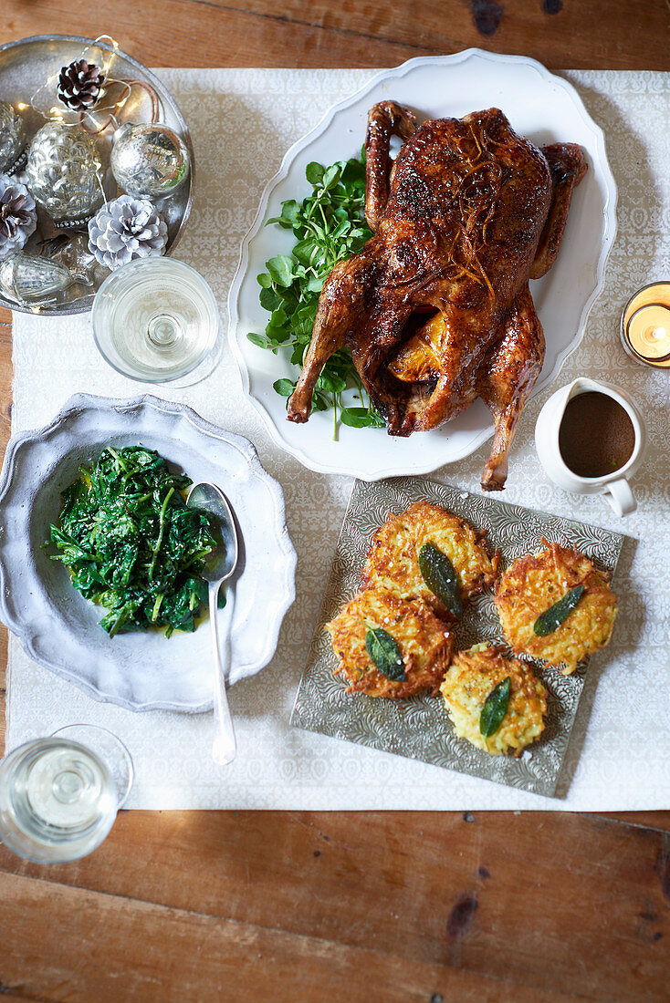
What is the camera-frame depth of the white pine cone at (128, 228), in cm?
104.3
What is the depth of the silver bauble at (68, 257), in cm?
106.5
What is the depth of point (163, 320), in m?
1.059
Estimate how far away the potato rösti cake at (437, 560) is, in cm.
108.3
